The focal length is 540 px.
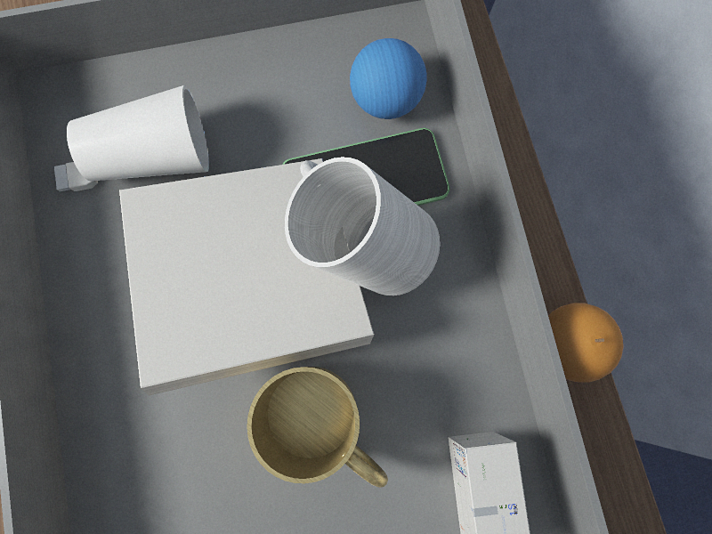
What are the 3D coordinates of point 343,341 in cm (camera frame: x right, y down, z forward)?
(-0.9, 5.3, 38.4)

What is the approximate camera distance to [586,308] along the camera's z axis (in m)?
0.423

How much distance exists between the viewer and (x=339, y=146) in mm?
490

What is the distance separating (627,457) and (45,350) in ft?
1.622

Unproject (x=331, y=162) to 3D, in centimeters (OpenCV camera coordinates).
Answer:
(-1.6, -7.1, 36.1)

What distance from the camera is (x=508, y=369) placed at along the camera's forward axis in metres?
0.458

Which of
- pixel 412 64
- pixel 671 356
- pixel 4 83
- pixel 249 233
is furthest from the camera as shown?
pixel 671 356

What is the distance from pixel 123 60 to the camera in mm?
500

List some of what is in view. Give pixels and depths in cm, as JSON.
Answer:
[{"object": "cup", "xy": [141, 139], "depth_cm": 41.9}, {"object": "plug", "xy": [71, 178], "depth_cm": 46.6}, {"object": "box", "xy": [229, 280], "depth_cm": 39.4}, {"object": "ball", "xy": [388, 78], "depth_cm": 43.5}]

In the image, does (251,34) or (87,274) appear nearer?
(87,274)

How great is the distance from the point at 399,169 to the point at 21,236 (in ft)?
1.064

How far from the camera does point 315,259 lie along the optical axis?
37.4 centimetres

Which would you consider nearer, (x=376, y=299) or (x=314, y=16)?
(x=376, y=299)

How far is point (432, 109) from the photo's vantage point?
499 mm

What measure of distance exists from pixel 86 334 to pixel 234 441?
15.6 cm

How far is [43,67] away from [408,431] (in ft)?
1.531

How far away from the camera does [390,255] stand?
0.357m

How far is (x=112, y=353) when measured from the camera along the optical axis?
45.2cm
